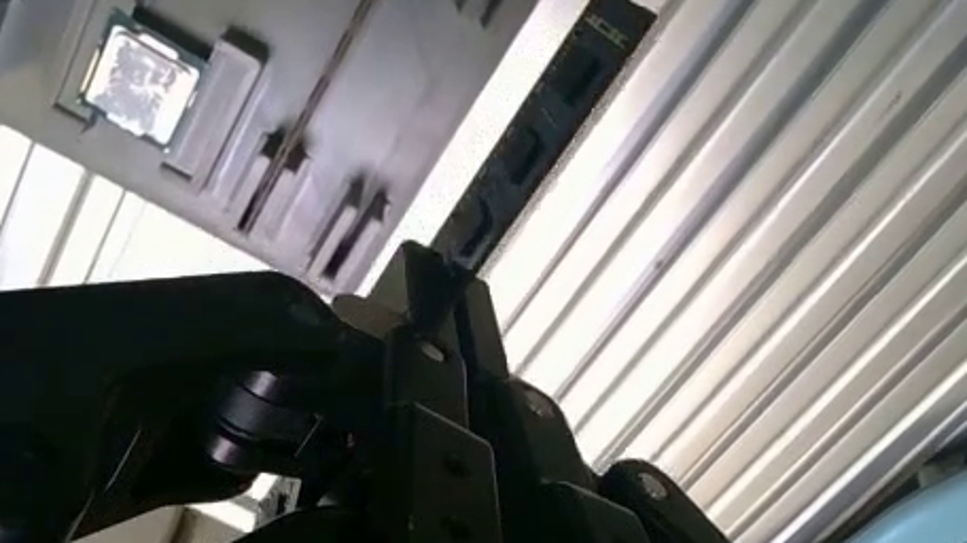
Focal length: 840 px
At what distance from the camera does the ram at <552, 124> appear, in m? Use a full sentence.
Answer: From where the picture was taken, the ram at <552, 124> is about 0.135 m away.
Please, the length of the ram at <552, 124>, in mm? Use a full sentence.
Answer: The actual length of the ram at <552, 124> is close to 51 mm.
